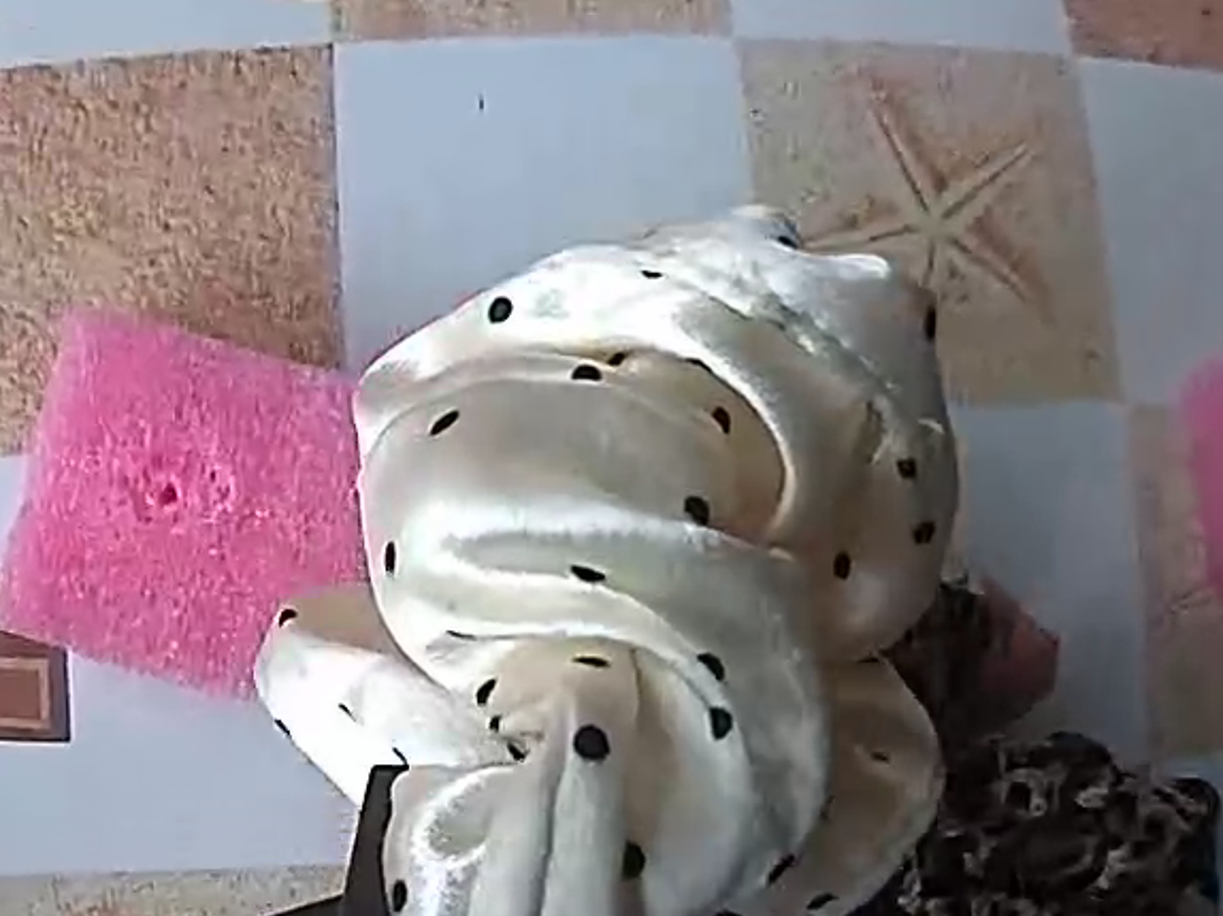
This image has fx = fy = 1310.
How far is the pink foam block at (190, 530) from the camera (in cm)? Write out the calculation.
Real size: about 4.4 cm
Endpoints: (151, 673), (240, 351)
Size in the image = sqrt((240 - 151)^2 + (673 - 351)^2) = 334 px
Distance from the camera = focal length * real size / size in the image = 1310 * 4.4 / 334 = 17.3 cm
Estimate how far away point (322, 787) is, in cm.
18.6
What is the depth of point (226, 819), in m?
0.184
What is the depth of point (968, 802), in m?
0.164
